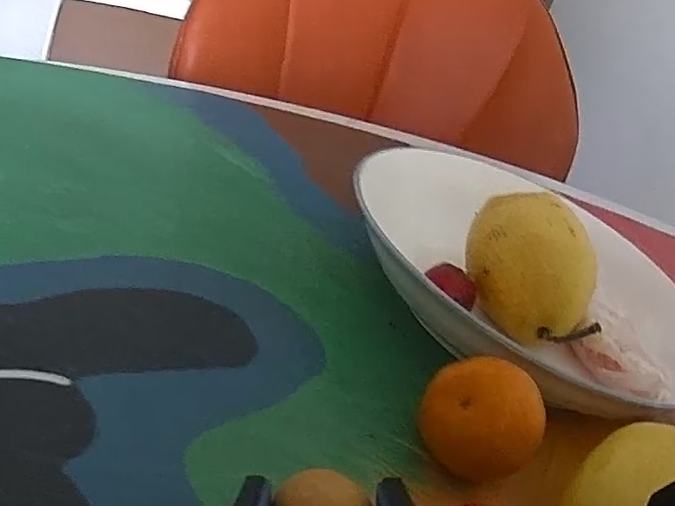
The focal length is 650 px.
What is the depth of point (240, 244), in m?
0.286
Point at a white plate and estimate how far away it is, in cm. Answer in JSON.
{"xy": [419, 198], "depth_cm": 33.1}
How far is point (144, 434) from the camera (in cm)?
18.6
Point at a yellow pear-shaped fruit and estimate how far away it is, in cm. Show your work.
Pixel: (530, 257)
Opposite edges: (503, 195), (561, 335)
Span in pixels = √((561 − 503)² + (335 − 195)²) = 152 px
Physical span ≈ 6.6 cm
Distance = focal length × physical span / span in pixels = 650 × 6.6 / 152 = 28.2 cm
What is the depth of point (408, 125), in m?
0.732
